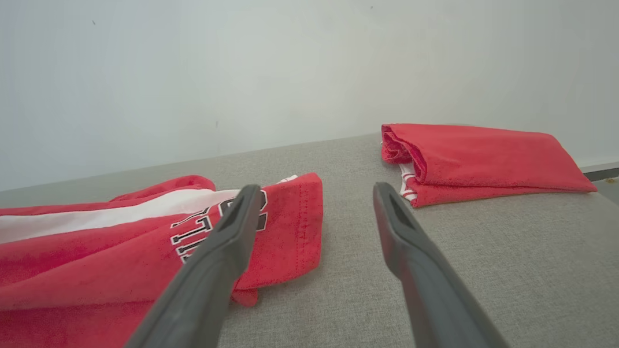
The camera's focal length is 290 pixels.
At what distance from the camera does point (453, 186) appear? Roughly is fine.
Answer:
27 centimeters.
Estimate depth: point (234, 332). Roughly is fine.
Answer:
19 centimeters.
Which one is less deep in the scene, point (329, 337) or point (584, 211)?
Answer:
Point (329, 337) is nearer.
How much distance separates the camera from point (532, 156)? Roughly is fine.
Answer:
Roughly 27 centimeters from the viewpoint.
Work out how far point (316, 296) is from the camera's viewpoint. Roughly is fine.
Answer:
About 21 centimeters from the camera.
